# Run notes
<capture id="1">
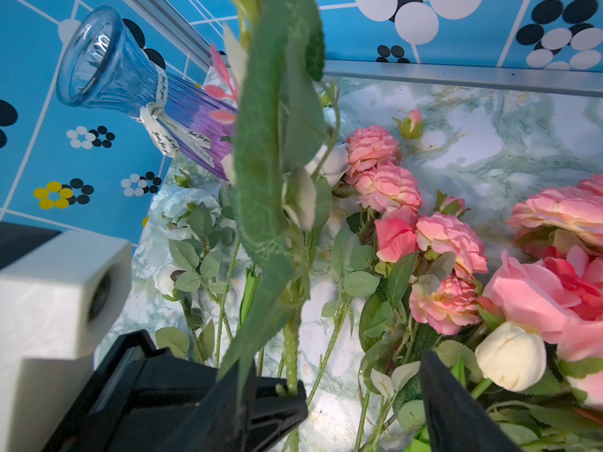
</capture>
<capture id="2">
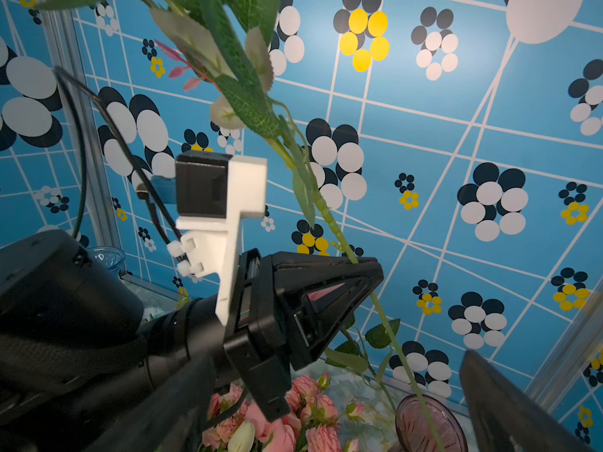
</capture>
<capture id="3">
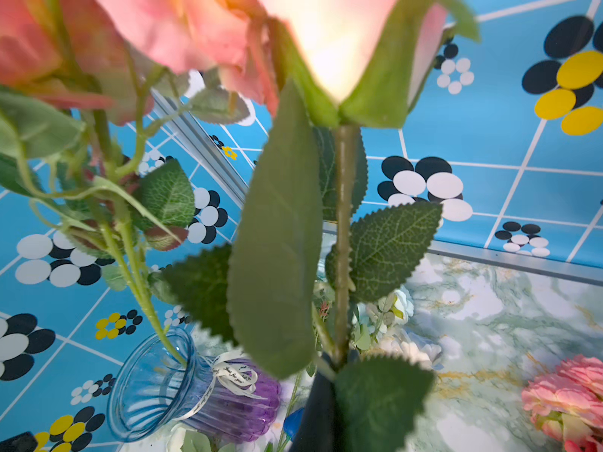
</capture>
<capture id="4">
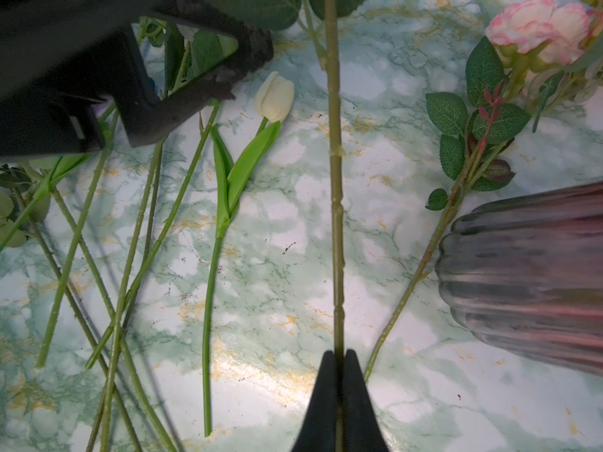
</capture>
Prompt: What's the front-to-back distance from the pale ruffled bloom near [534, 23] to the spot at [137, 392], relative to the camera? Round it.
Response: 7 cm

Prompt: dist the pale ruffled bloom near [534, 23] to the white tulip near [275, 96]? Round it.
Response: 22 cm

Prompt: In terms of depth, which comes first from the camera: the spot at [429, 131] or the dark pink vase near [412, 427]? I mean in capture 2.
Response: The dark pink vase near [412, 427]

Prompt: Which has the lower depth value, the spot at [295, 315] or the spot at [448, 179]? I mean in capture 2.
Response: The spot at [295, 315]

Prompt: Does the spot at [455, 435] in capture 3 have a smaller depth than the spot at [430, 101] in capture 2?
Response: Yes

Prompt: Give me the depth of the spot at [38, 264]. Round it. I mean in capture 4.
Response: 31 cm

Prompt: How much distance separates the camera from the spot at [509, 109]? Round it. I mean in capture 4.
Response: 19 cm

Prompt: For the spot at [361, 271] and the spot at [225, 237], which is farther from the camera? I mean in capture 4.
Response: The spot at [225, 237]

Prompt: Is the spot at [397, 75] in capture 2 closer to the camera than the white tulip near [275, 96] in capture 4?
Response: No

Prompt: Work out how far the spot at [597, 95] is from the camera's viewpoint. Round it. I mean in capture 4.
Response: 20 cm

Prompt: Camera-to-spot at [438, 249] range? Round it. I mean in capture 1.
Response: 22 cm

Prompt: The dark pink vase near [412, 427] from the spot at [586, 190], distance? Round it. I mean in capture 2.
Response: 45 cm

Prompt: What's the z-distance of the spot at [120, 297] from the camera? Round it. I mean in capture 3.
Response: 54 cm

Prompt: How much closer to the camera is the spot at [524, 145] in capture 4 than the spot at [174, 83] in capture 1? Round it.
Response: 9 cm

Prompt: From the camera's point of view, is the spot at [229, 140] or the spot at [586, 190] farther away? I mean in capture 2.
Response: The spot at [229, 140]

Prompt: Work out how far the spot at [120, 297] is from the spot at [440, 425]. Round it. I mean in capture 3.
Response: 59 cm

